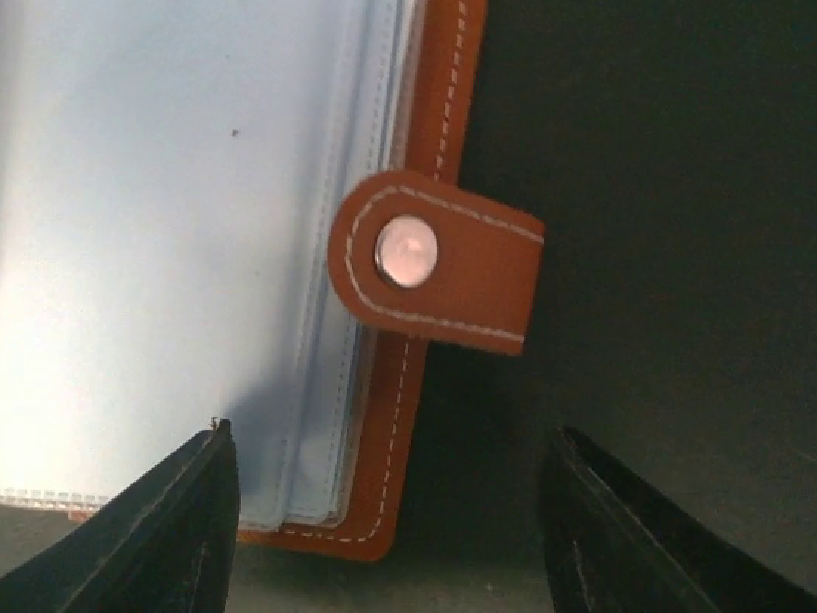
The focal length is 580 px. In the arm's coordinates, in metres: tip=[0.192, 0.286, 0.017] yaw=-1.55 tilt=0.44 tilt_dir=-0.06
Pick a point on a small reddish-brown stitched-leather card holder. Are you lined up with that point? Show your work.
Small reddish-brown stitched-leather card holder: pixel (257, 250)
Going straight down, the gripper lands at: (387, 446)
Offset right in the image ≈ -0.020 m
Offset up in the image ≈ 0.034 m
Image right, in the arm's axes = (cos(yaw), sin(yaw)) = (cos(-1.55), sin(-1.55)) = (0.021, -1.000)
Image up, in the arm's axes = (-sin(yaw), cos(yaw)) = (1.000, 0.021)
Move = offset right × image right + offset up × image up = -0.020 × (0.021, -1.000) + 0.034 × (1.000, 0.021) = (0.034, 0.021) m
Target = tip + move = (0.192, 0.286) + (0.034, 0.021) = (0.226, 0.307) m
Length of the move = √(0.034² + 0.021²) = 0.040 m
Lined up (within 0.02 m)? 0.040 ≥ 0.02, so no
